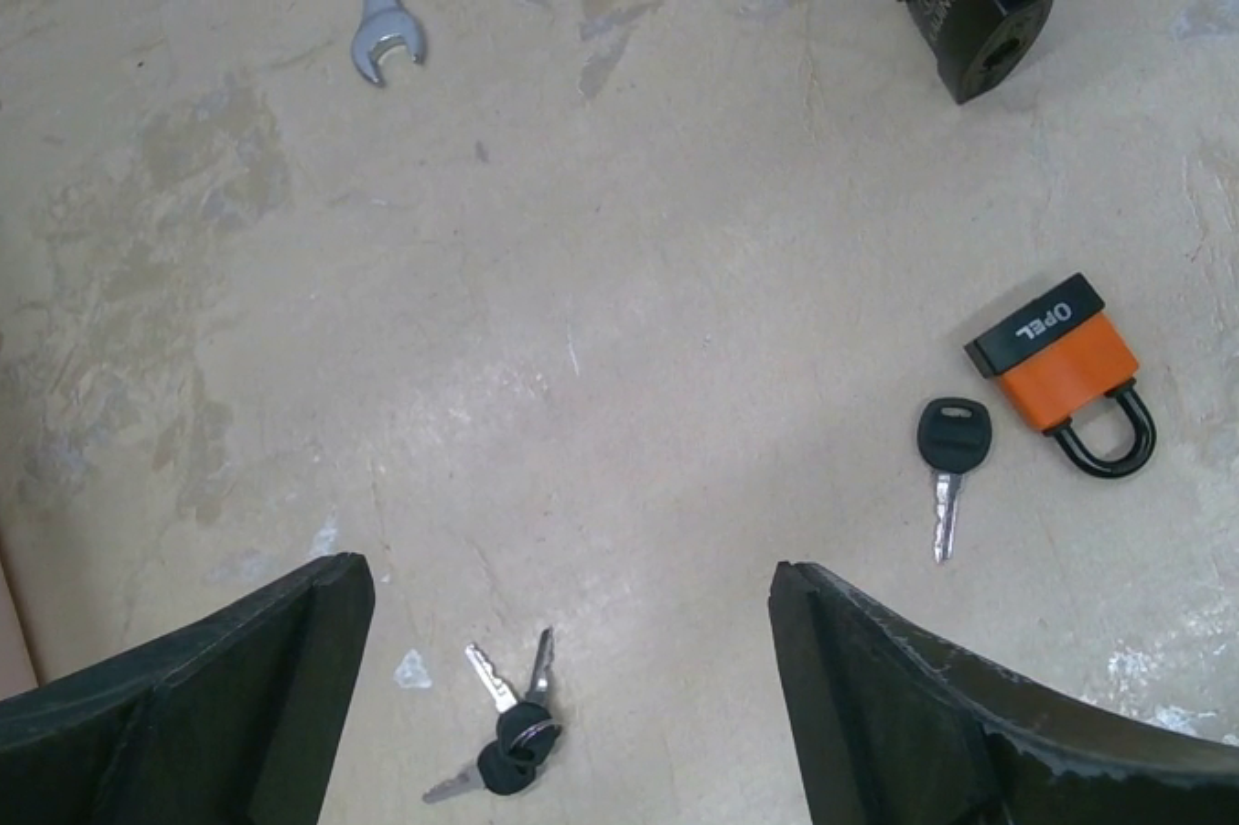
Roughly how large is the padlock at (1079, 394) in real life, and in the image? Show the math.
True size ≈ 7.3 cm
Endpoints: (1022, 308), (1131, 472)
Size in the image = sqrt((1131 - 1022)^2 + (472 - 308)^2) = 197 px
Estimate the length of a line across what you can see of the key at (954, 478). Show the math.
True size ≈ 5.2 cm
Endpoints: (954, 397), (954, 533)
Size in the image = 533 - 397 = 136 px
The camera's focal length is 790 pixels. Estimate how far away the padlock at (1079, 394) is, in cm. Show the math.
Distance from the camera = focal length * true size / size in the image = 790 * 7.3 / 197 = 29.3 cm
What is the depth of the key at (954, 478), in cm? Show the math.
Distance from the camera = focal length * true size / size in the image = 790 * 5.2 / 136 = 30.2 cm
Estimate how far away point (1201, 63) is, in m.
0.302
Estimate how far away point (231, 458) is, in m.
0.367
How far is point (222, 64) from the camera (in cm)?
39.2
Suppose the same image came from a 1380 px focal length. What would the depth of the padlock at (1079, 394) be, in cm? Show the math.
Distance from the camera = focal length * true size / size in the image = 1380 * 7.3 / 197 = 51.1 cm
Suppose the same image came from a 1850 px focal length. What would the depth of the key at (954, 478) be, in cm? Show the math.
Distance from the camera = focal length * true size / size in the image = 1850 * 5.2 / 136 = 70.7 cm
